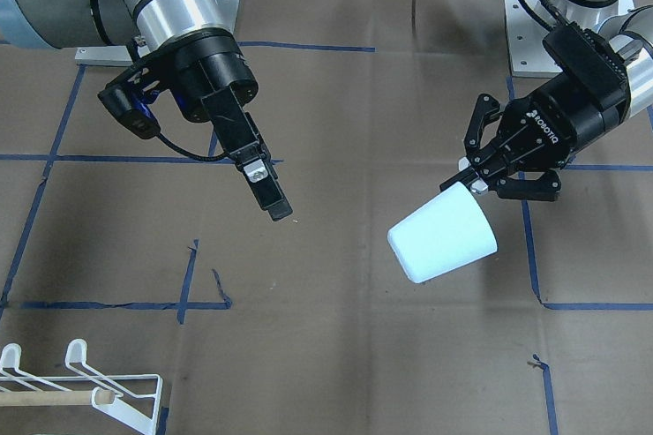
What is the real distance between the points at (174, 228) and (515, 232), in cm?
50.6
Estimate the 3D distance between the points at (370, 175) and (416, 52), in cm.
27.6
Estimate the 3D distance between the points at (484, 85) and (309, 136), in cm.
31.2
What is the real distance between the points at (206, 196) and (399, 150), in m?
0.306
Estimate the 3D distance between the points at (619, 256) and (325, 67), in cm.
57.6
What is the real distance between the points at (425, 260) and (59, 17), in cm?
46.3
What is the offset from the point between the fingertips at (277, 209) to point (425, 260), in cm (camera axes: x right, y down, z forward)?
13.8, 4.6, -1.9
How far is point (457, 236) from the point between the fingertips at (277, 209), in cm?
17.0
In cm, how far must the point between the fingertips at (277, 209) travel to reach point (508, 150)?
22.6
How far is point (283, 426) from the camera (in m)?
0.769
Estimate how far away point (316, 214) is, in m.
0.919
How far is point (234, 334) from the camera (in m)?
0.826
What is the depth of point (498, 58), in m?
1.093
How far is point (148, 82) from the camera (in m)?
0.569
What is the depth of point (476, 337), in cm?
83.7
